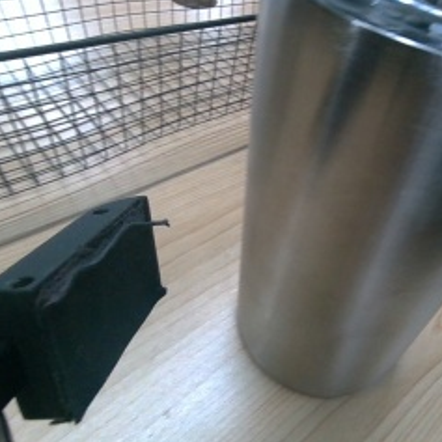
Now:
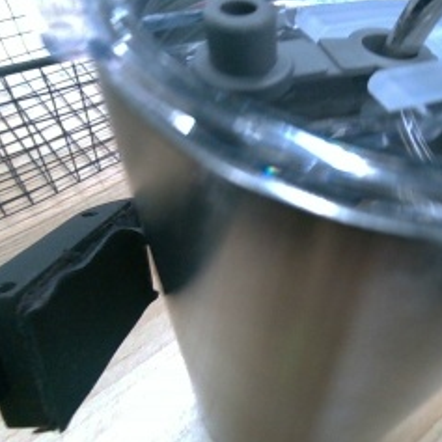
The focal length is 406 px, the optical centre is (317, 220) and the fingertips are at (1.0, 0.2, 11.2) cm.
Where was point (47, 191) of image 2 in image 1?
[54, 175]
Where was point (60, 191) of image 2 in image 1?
[67, 175]
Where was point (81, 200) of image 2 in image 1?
[87, 185]
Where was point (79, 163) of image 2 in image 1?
[86, 151]
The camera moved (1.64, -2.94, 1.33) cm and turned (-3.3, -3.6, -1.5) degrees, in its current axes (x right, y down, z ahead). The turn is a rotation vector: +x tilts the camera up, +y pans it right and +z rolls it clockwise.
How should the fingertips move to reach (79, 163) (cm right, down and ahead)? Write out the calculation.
Match in image 1: (86, 151)
Lens distortion: small
Without the rotation = (86, 151) rotated by (3.3, 3.6, 1.5) degrees = (118, 124)
Shift in x = 118 - 79 = 39 px
Pixels from centre = 118 - 317 = -199 px
Depth = (focal length * move right - pixels from centre * move ahead) / shift = (406 * 1.64 - (-199) * 1.33) / 39 = (665.84 - (-264.67)) / 39 = 930.51 / 39 = 23.9 cm
Right of the camera = (x - centre x) * depth / focal length = (79 - 317) * 23.9 / 406 = -14.0 cm
Down from the camera = (y - centre y) * depth / focal length = (163 - 220) * 23.9 / 406 = -3.4 cm
Offset = (right, down, depth) - fingertips = (-14.0, -3.4, 23.9) - (1.0, 0.2, 11.2) = (-15.0, -3.6, 12.7) cm
Between the fingers? no
